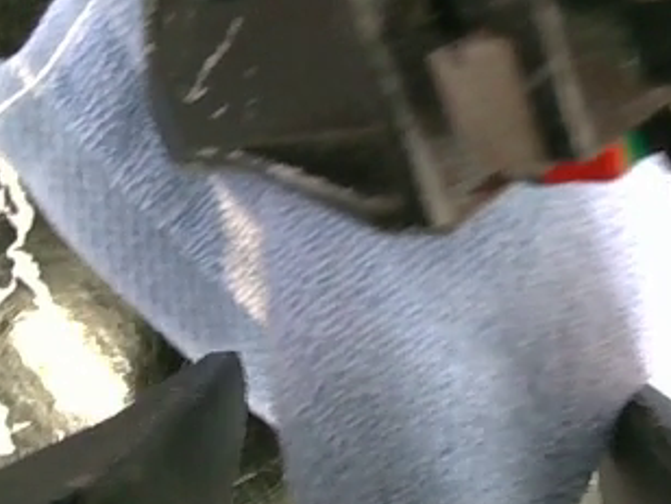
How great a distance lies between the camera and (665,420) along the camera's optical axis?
0.110 meters

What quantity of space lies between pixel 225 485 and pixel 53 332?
5.2cm

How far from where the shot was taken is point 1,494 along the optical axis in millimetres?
89

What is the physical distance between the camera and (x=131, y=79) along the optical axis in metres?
0.161

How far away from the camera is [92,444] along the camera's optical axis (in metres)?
0.105

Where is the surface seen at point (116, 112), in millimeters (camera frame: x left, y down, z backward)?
(40, -26, -163)

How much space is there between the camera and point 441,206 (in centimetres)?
7.3

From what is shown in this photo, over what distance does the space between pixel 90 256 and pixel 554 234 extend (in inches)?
3.69

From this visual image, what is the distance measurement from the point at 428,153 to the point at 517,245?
4.8 cm

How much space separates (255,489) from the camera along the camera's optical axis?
17.8 cm

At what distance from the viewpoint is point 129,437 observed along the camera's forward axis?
0.107 meters

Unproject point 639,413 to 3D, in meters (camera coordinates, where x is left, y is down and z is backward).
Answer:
(-0.044, 0.023, -0.117)

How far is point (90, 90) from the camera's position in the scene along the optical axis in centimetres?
16.2

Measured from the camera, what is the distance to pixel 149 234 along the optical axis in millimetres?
169

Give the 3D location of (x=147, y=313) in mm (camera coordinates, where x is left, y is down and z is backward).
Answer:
(37, 12, -172)
